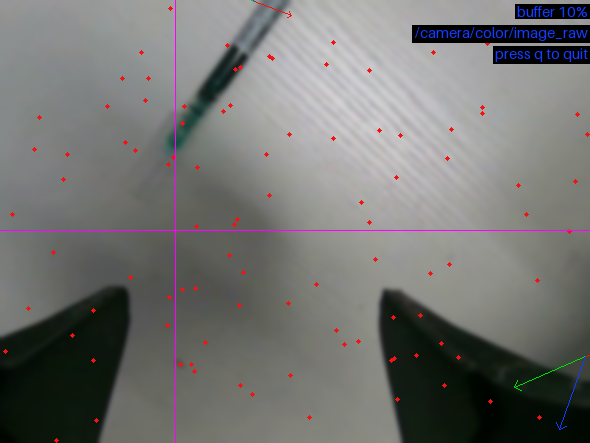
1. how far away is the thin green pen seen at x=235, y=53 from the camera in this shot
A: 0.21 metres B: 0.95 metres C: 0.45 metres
A
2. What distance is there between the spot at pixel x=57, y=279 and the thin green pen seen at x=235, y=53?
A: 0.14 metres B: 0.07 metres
A
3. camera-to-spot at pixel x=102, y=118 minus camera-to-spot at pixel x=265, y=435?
-0.04 metres
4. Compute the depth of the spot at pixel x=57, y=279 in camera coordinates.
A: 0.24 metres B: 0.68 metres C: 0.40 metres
A
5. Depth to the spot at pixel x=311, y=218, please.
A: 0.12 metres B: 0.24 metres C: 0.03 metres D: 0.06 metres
B
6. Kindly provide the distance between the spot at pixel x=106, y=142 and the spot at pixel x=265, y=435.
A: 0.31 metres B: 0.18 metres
B
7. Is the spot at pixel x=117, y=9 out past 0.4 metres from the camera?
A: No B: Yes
A
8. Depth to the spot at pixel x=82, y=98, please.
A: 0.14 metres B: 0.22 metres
B
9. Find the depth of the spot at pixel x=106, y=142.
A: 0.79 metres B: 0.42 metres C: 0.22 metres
C
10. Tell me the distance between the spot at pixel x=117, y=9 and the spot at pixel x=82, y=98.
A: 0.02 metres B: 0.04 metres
B
